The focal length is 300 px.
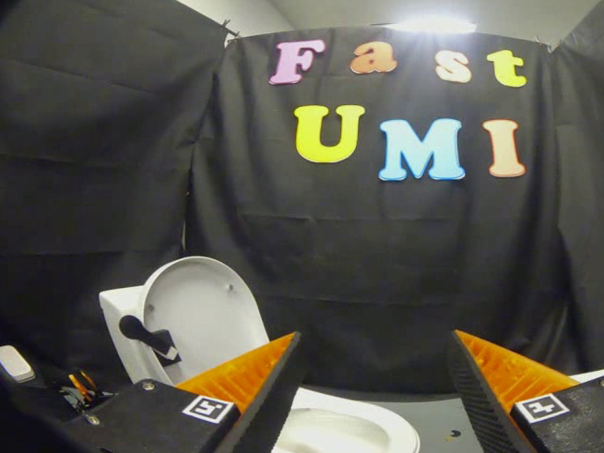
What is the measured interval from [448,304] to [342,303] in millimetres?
462

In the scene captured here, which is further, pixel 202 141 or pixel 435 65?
pixel 202 141

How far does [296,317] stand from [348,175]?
2.578 feet

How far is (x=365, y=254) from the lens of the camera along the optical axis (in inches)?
48.95

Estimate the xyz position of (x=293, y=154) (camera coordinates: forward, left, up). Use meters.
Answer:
(1.370, 0.049, 0.383)

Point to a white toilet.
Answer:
(340, 447)

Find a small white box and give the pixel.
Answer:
(13, 364)

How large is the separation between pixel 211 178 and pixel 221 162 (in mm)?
105

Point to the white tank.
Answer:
(121,327)

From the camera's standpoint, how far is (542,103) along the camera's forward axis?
37.00 inches

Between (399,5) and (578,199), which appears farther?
(399,5)

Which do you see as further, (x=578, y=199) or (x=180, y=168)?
(x=180, y=168)

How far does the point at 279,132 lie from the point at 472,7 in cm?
235.4

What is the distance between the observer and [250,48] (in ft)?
4.757

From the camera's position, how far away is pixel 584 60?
63.8 centimetres

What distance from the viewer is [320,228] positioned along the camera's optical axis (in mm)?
1312

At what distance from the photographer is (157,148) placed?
1261 millimetres

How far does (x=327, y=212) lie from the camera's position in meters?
1.304

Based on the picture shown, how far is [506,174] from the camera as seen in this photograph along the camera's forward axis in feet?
3.415

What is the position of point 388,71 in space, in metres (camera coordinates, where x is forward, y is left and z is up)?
(1.265, -0.392, 0.900)
